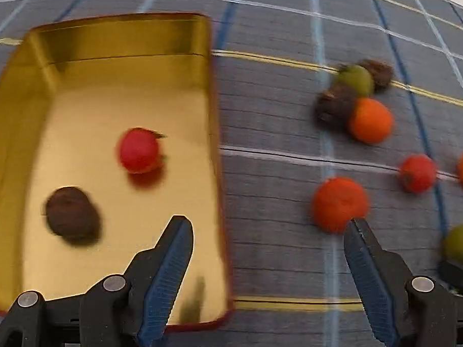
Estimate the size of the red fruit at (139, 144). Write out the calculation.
Actual size ≈ 3.2 cm
Edge pixels: (139, 127), (139, 175)
Apparent size = 175 - 127 = 48 px
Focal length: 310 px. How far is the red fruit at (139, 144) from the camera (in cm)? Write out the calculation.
Depth = focal length · actual size / apparent size = 310 · 3.2 / 48 = 20.7 cm
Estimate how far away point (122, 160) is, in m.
0.190
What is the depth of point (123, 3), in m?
0.326
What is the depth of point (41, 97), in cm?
22.8
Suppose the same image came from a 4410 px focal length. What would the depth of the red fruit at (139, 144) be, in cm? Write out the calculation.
Depth = focal length · actual size / apparent size = 4410 · 3.2 / 48 = 294.0 cm
